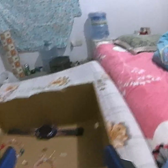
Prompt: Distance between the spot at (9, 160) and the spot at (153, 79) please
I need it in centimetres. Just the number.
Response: 51

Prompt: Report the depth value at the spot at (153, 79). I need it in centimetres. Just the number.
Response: 48

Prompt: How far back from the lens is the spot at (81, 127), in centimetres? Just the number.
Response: 36

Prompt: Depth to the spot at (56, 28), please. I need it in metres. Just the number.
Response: 2.01

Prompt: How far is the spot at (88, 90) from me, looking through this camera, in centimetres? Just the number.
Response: 34

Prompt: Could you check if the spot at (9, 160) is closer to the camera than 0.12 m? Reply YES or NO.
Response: YES

